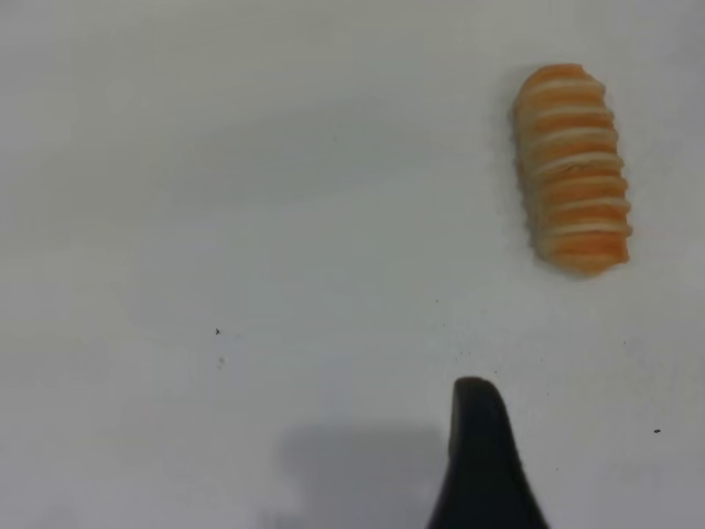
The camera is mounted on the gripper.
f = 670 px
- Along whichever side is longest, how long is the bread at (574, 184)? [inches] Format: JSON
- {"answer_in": 5.4}
